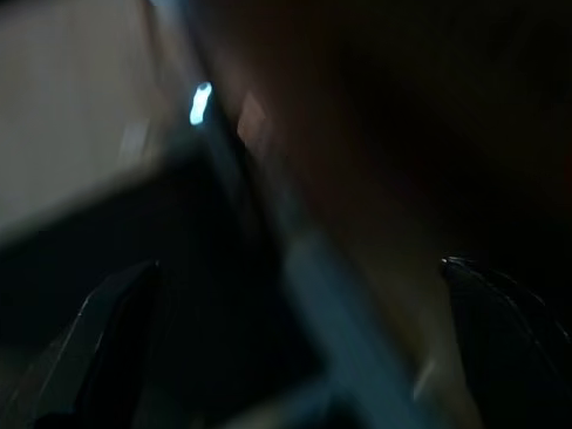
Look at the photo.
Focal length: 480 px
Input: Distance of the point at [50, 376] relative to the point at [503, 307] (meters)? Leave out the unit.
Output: 0.078
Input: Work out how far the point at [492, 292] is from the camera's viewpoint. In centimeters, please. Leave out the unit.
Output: 9.1
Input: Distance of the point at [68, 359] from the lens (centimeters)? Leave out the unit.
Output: 7.7
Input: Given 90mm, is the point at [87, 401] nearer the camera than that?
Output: yes
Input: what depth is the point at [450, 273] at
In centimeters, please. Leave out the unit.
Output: 10.8
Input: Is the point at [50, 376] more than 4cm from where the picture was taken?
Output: yes
